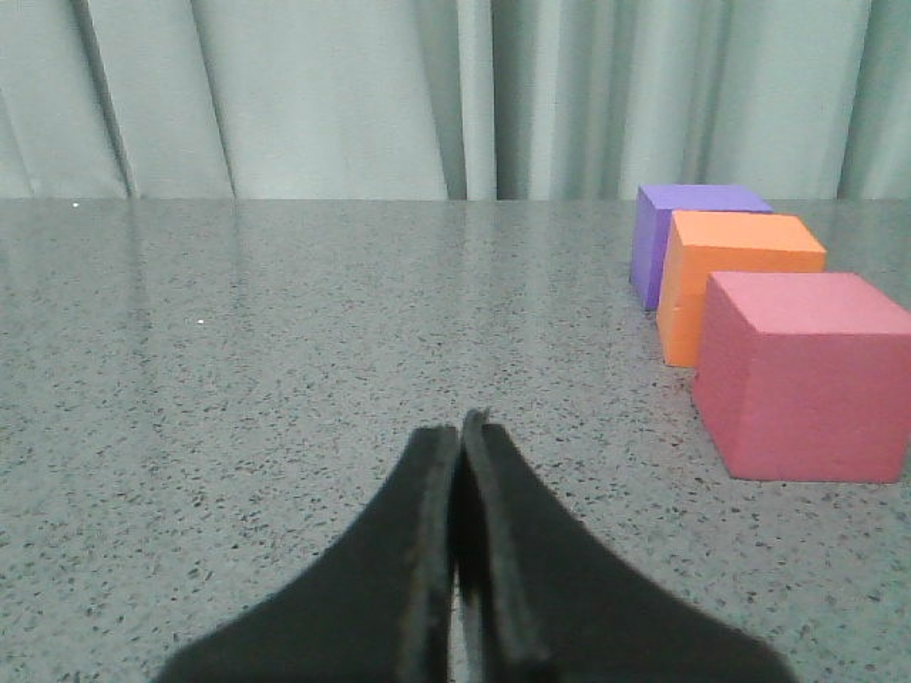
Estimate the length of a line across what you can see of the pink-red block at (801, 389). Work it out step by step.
True span: about 8.0 cm
Endpoints: (801, 480), (803, 274)
Span in the image = sqrt((803 - 801)^2 + (480 - 274)^2) = 206 px
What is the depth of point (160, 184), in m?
0.644
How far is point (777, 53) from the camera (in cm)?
59.7
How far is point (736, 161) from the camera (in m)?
0.641
